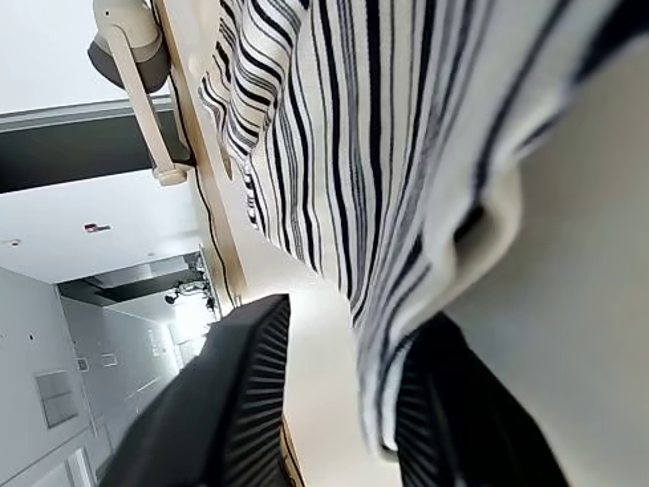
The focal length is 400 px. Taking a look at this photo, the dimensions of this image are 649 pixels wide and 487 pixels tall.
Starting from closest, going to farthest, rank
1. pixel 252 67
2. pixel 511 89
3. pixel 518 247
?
1. pixel 511 89
2. pixel 518 247
3. pixel 252 67

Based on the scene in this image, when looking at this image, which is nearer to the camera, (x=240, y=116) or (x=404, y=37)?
(x=404, y=37)

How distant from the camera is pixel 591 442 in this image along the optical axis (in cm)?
6.4

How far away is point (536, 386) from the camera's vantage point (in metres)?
0.072

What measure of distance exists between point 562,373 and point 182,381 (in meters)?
0.066

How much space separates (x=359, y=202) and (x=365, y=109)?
0.021 m

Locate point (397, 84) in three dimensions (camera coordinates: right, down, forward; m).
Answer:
(0.013, -0.028, 0.074)

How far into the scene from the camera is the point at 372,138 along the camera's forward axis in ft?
0.284

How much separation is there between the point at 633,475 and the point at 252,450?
0.204 feet

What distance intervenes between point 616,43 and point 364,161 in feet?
0.172

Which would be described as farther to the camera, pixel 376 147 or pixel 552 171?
pixel 376 147

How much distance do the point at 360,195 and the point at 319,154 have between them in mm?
27

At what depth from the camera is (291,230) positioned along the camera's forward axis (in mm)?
156

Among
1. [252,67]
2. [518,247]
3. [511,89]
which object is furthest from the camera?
[252,67]

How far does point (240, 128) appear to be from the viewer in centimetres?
16.9

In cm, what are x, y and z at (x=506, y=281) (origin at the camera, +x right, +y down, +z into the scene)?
(3.5, 0.7, 7.5)

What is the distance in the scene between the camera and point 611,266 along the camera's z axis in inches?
2.23

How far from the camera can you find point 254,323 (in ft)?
0.251

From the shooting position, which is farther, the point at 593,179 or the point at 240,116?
the point at 240,116

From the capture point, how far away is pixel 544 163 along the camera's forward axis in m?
0.063

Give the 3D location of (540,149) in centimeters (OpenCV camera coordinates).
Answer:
(3.4, -1.5, 6.4)

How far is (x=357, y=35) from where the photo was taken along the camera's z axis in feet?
0.271
